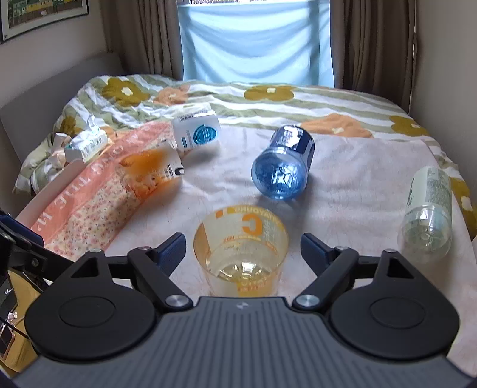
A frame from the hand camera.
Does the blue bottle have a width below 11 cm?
Yep.
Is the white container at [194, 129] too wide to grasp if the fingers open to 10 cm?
Nope.
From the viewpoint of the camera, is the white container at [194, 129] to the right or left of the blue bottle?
Left.
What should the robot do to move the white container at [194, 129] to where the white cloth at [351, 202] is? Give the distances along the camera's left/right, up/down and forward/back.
21.0 cm to the right, 10.9 cm down and 9.3 cm back.
